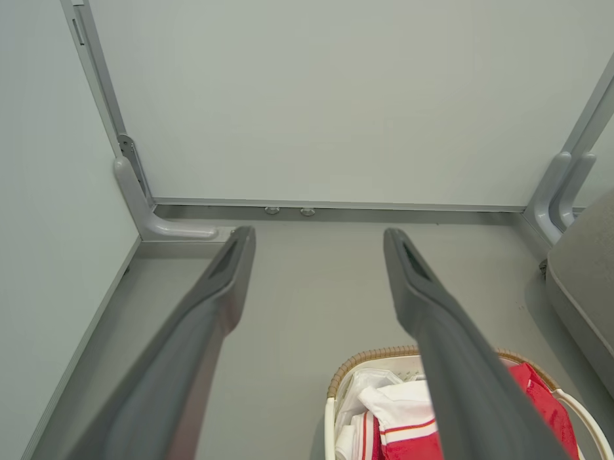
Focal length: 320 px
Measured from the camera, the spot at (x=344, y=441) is 37.1 cm away.
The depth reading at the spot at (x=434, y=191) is 74.8 cm.
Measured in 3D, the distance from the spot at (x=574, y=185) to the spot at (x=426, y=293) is 90.8 cm.
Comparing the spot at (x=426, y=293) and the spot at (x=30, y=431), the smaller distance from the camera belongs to the spot at (x=426, y=293).
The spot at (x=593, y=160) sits 69.9 cm from the camera.
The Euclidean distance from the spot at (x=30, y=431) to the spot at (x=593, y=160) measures 111.2 cm.
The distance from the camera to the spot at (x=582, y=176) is 72.4 cm.
